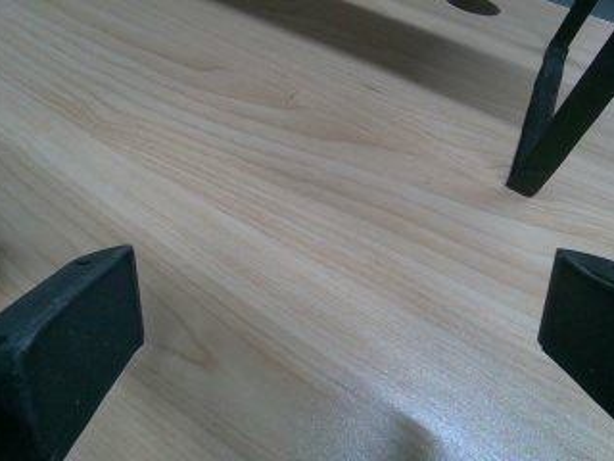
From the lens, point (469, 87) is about 13.1 inches away.
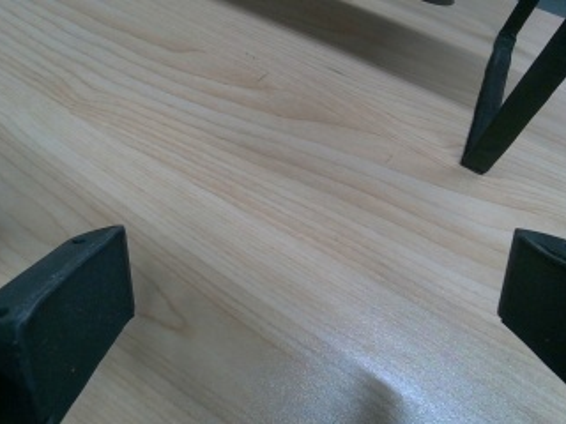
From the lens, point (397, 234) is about 8.3 inches away.
